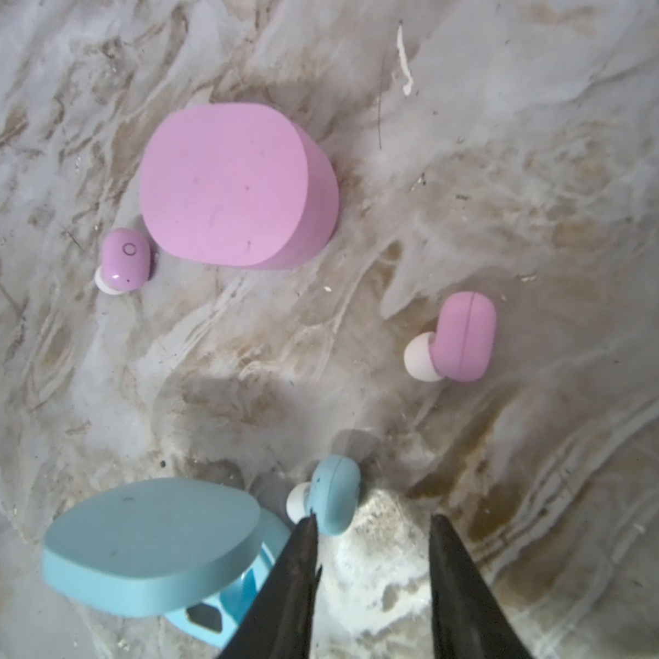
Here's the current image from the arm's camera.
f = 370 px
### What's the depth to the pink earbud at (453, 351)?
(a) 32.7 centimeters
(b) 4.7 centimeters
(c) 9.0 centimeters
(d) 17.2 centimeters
c

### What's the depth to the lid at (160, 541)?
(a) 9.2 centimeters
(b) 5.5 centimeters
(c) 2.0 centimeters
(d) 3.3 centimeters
a

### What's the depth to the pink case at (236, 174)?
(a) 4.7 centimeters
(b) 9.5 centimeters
b

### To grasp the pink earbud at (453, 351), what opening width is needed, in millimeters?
20 millimeters.

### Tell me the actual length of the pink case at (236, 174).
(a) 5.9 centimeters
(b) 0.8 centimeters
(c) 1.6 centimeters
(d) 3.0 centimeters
a

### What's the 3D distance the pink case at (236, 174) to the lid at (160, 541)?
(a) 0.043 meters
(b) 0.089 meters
b

